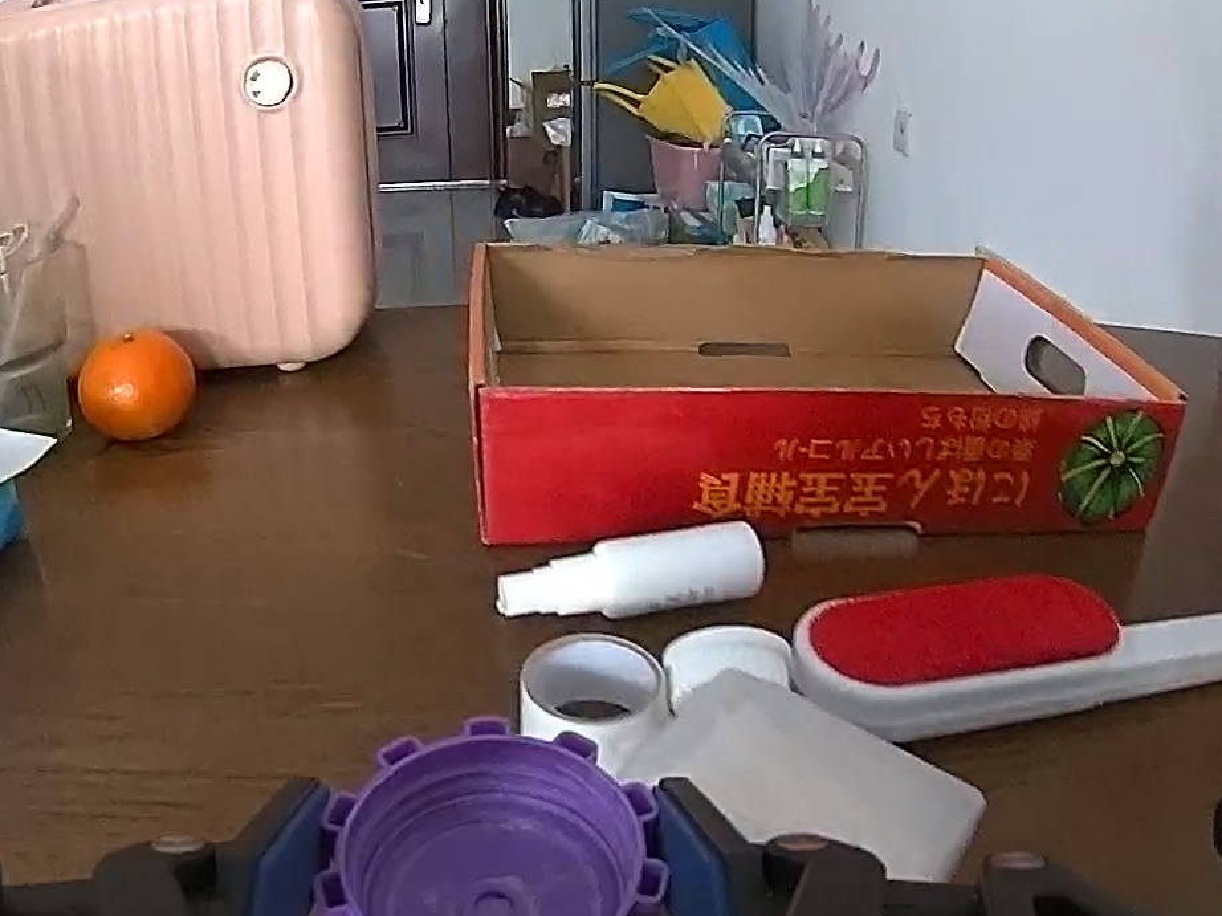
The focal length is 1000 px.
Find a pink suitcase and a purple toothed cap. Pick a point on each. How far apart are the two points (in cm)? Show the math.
Pink suitcase: at (179, 96), depth ≈ 46.9 cm
Purple toothed cap: at (488, 886), depth ≈ 14.4 cm
Gap across the image ≈ 33.9 cm
Depth gap = 46.9 - 14.4 = 32.5 cm
Total distance = √(gap across the image² + depth gap²) = √(33.9² + 32.5²) = 47.0 cm
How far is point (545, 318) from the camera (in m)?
0.58
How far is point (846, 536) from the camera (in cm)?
40.8
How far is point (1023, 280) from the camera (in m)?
0.51
